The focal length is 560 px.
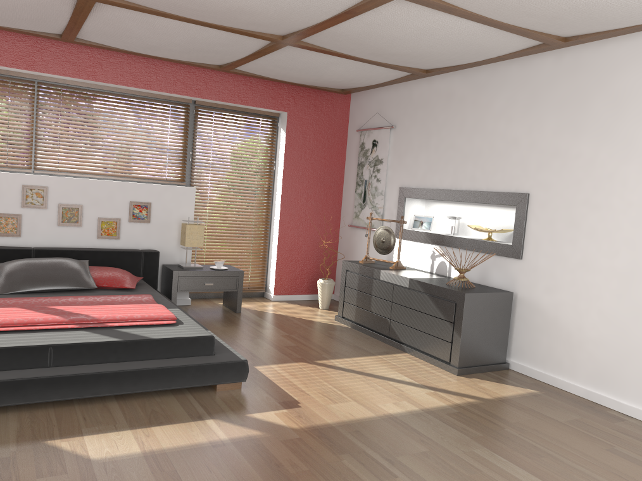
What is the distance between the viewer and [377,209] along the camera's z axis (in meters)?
5.98

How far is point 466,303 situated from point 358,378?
38.1 inches

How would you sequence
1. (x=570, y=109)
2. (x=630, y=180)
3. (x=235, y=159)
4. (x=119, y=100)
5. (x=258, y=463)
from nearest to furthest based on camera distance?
(x=258, y=463) < (x=630, y=180) < (x=570, y=109) < (x=119, y=100) < (x=235, y=159)

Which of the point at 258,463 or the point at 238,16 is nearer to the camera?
the point at 258,463

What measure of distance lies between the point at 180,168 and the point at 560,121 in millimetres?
3697

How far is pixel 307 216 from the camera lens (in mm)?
6430

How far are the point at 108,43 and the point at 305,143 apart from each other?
7.56ft

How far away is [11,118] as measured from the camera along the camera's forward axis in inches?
198

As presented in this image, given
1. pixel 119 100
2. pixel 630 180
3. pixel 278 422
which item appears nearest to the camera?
pixel 278 422

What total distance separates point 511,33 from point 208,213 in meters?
3.63

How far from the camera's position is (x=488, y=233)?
478cm

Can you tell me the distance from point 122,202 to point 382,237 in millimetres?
2481

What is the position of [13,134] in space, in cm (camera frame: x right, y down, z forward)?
(-277, -96, 506)

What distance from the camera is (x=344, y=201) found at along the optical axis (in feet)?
21.6

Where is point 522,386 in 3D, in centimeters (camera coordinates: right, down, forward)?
(143, 103, 397)

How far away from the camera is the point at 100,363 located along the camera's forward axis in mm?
3161

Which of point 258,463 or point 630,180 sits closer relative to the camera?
point 258,463

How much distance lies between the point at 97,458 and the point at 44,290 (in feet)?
7.28

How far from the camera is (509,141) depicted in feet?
14.7

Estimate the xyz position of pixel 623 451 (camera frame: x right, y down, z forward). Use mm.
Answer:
(1613, 1127, 2996)

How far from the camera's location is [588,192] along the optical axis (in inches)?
152

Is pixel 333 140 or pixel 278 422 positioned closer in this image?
pixel 278 422

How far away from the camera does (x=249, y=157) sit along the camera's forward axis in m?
6.18
